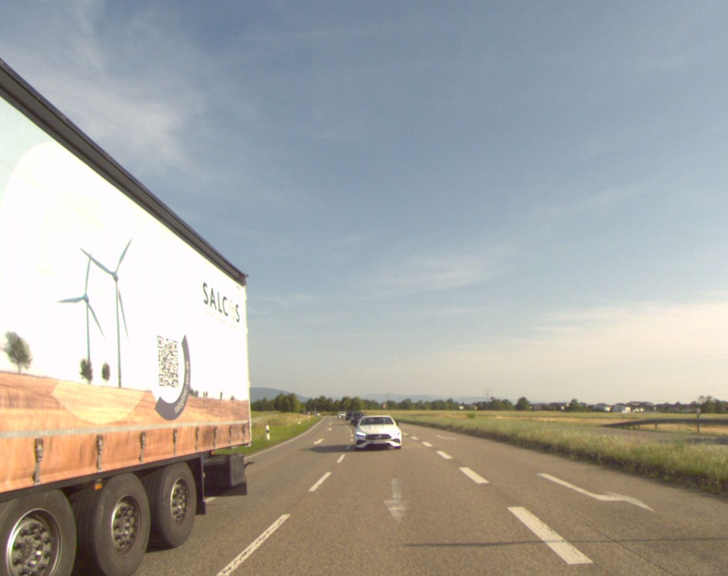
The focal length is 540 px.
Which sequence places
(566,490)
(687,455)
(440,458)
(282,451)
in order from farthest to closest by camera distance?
(282,451)
(440,458)
(687,455)
(566,490)

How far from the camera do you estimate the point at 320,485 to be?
11798mm

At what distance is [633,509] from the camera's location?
24.8 ft

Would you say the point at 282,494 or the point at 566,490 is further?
the point at 282,494

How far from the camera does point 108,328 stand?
16.8 ft

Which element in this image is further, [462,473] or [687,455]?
[462,473]

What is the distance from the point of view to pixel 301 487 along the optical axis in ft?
37.7

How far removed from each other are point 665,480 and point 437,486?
15.3ft

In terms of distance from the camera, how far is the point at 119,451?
16.1ft

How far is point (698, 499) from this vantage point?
799cm

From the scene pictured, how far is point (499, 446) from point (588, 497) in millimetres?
12697

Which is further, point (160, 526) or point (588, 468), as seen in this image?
point (588, 468)

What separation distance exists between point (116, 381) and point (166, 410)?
3.38 feet

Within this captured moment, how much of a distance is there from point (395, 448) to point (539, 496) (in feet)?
39.0

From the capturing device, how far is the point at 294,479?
1333 cm

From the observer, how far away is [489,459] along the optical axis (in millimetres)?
16165

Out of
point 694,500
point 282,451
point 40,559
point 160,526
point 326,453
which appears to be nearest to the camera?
point 40,559

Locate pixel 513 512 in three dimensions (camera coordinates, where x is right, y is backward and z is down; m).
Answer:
(2.37, -7.82, 3.49)

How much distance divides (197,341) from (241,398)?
79.1 inches

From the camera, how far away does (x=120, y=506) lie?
16.7ft

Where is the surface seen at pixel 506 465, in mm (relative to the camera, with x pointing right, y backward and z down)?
(4000, -14217, 4918)

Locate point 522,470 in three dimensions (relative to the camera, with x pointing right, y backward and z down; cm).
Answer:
(409, -1297, 463)

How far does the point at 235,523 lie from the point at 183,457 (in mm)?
2343
